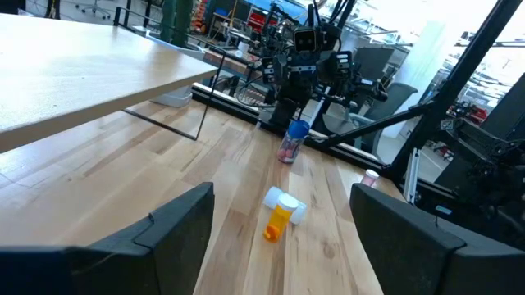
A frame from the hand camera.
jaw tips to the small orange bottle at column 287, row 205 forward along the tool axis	0.188 meters
